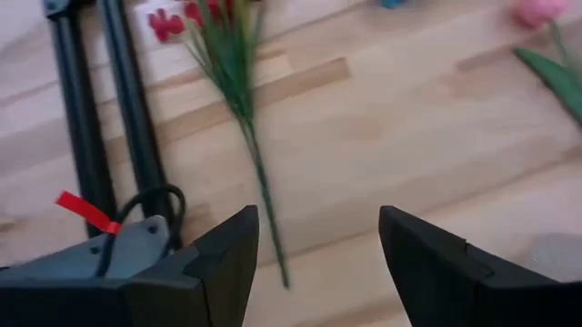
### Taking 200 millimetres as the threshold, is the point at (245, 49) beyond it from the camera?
Yes

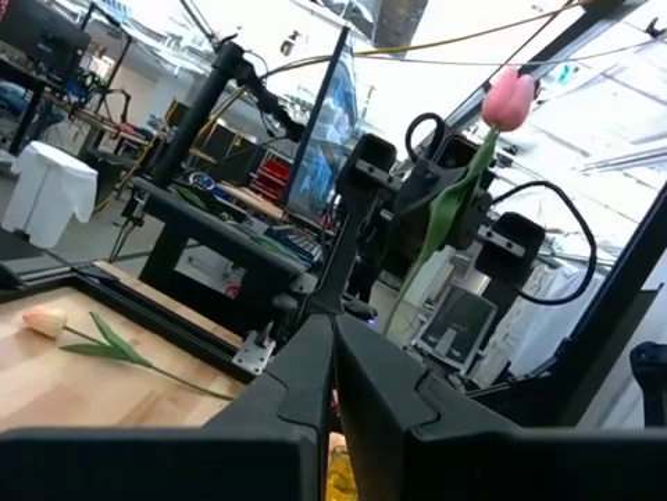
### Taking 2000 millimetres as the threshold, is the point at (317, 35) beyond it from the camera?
Yes

